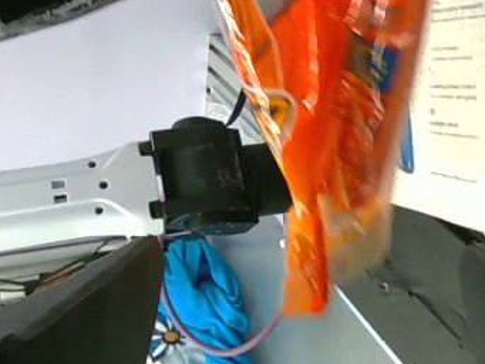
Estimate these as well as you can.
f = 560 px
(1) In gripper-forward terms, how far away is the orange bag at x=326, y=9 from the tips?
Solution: Approx. 0.020 m.
